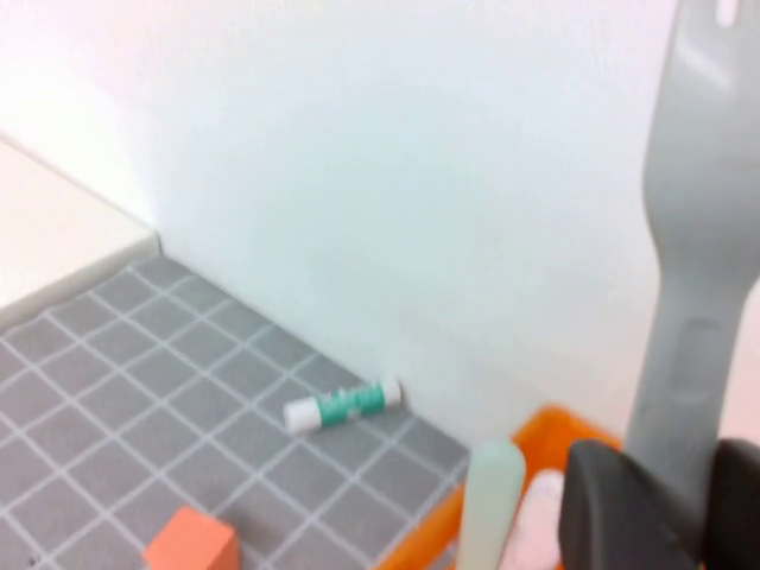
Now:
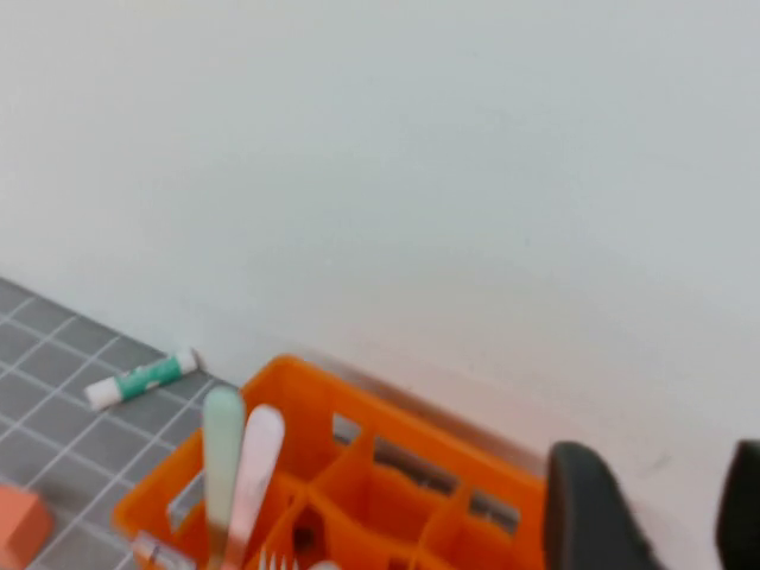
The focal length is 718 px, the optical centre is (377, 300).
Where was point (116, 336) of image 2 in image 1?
[314, 353]
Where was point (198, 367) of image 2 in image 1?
[402, 399]
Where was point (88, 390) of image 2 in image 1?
[287, 409]
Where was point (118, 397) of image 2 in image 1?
[318, 422]
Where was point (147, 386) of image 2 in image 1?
[349, 414]
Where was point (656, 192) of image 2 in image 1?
out of view
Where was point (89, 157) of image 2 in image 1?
[334, 151]
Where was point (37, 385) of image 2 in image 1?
[231, 395]
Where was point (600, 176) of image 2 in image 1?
out of view
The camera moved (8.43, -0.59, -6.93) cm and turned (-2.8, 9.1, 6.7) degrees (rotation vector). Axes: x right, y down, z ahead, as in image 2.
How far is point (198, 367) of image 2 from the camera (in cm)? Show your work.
In image 1: (402, 399)
Lens distortion: small
Without the rotation = (402, 399) rotated by (2.8, -9.1, -6.7) degrees = (297, 367)
Shift in x = 297 - 198 = 99 px
Pixels from centre = 297 - 377 = -80 px
Depth = (focal length * move right - pixels from centre * move ahead) / shift = (718 * 8.43 - (-80) * (-6.93)) / 99 = (6052.74 - 554.4) / 99 = 5498.34 / 99 = 55.5 cm
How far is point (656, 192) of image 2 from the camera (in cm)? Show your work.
In image 1: out of view, so can't triangulate
Depth: about 30.0 cm
